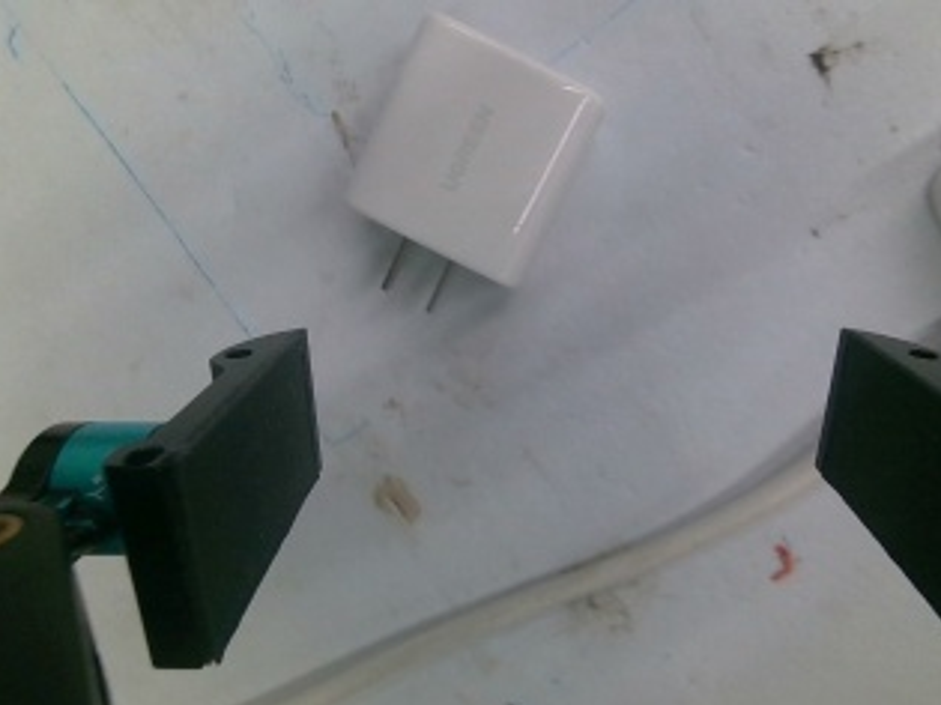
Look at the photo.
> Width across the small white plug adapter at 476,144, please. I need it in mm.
Best guess: 46 mm.
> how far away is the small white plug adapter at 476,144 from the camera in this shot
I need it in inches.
Roughly 6 in from the viewpoint.
